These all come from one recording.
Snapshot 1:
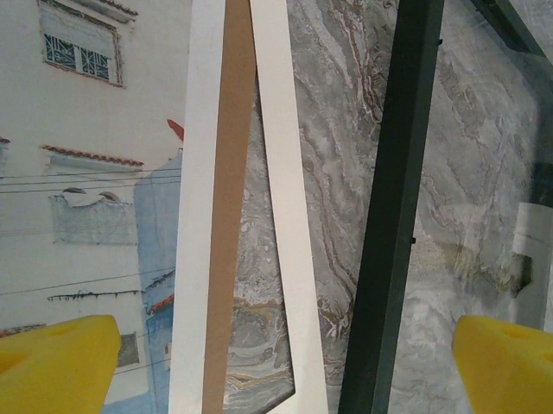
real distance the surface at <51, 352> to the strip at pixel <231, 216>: 4 in.
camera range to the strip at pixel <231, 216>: 7 in.
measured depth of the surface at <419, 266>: 11 in.
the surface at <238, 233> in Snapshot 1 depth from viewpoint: 7 in.
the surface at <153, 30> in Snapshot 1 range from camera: 6 in.
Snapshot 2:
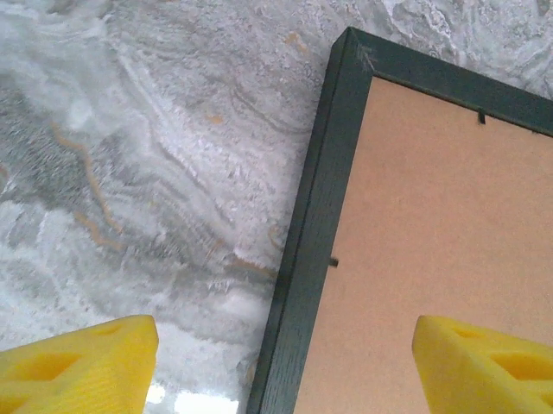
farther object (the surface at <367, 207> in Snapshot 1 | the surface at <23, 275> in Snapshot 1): The surface at <367, 207> in Snapshot 1.
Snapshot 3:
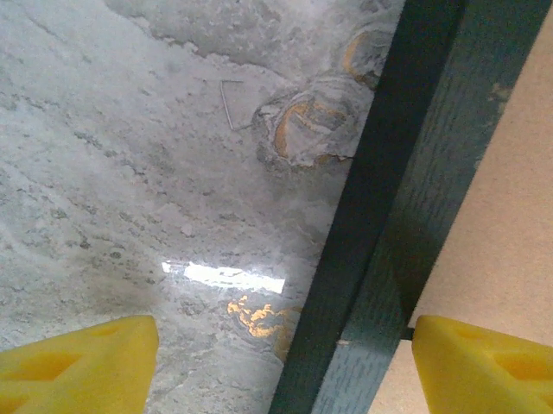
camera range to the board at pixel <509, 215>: 4 in.
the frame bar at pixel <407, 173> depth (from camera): 3 in.
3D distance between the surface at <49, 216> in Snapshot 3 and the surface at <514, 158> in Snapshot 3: 5 in.
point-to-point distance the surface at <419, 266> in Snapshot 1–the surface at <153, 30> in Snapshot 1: 10 in.
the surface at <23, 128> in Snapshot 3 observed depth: 3 in.
